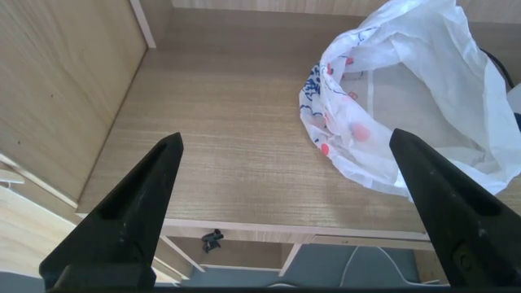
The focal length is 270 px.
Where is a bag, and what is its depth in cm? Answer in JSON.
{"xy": [407, 97], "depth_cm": 42.9}
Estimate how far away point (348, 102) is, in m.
0.325
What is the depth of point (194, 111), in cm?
40.3
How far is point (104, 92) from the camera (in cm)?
36.5
